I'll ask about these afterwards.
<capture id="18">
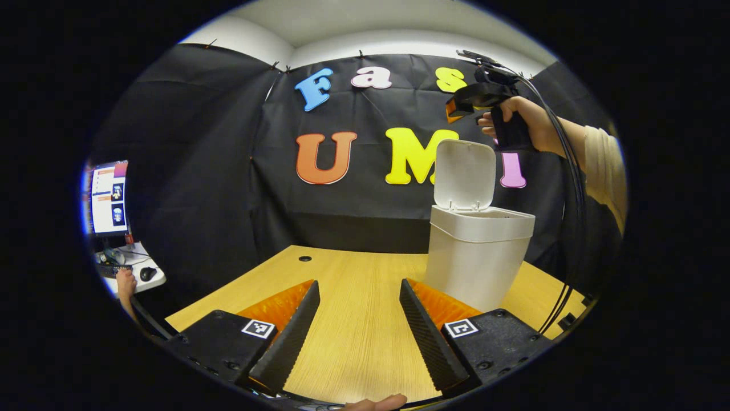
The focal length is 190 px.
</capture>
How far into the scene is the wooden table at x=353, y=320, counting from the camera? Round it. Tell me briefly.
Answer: The wooden table at x=353, y=320 sits about 32 cm away.
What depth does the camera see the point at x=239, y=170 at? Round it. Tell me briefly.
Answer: 71 cm or so.
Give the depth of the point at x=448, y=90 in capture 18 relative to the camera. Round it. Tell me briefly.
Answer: Around 67 cm.
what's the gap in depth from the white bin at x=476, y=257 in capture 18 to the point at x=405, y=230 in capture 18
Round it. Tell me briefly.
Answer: The point at x=405, y=230 in capture 18 is 51 cm farther back.
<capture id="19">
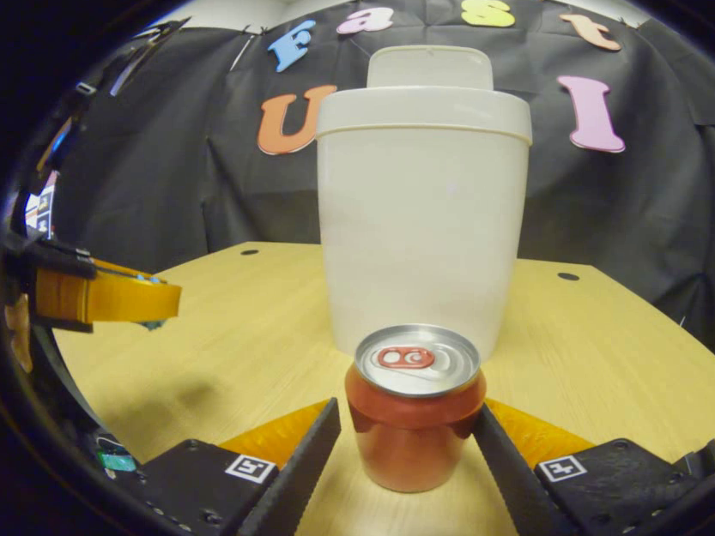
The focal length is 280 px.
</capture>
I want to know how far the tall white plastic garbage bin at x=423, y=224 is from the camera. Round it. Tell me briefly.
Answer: Approximately 23 cm.
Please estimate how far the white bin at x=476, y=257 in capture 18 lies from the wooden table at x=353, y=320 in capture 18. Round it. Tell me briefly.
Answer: Somewhere around 28 cm.
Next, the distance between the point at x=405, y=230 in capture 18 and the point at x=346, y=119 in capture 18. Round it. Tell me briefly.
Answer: About 63 cm.
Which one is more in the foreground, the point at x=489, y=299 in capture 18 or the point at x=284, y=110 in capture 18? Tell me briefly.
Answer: The point at x=489, y=299 in capture 18 is nearer.
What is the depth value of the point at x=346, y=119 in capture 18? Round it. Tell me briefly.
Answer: 75 cm, roughly.
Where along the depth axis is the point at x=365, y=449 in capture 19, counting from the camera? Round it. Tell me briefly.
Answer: Around 11 cm.
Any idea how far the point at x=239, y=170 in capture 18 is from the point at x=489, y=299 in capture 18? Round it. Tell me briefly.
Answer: Best guess: 105 cm.
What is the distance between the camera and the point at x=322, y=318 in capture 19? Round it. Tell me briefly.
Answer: Around 38 cm.
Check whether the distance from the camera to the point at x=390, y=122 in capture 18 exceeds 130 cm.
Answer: no
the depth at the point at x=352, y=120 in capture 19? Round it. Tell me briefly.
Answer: It's about 21 cm away.
